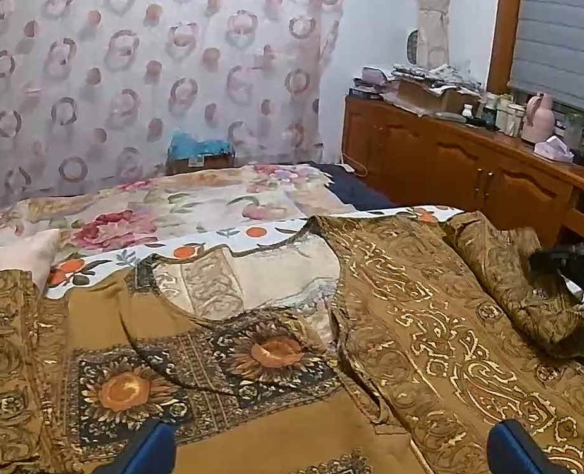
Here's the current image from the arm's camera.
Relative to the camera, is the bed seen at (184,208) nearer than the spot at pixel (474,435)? No.
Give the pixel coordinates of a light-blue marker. I don't see any light-blue marker in this image.
